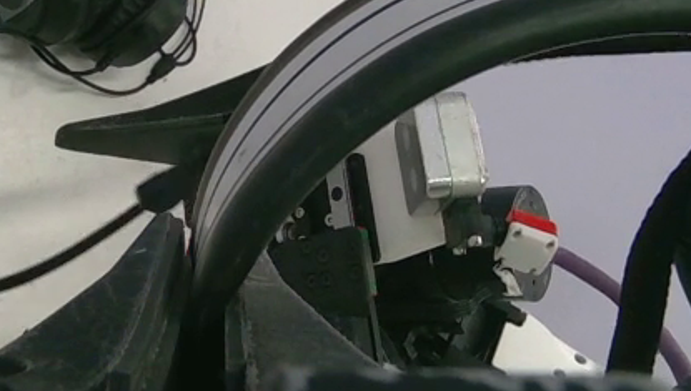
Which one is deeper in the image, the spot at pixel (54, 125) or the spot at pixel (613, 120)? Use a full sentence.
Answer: For the spot at pixel (613, 120) versus the spot at pixel (54, 125), the deeper object is the spot at pixel (613, 120).
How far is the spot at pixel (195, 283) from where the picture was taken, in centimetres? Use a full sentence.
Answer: The distance between the lens and the spot at pixel (195, 283) is 10.1 centimetres.
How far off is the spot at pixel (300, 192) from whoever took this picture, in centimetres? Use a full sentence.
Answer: The camera sees the spot at pixel (300, 192) at a depth of 9.6 centimetres.
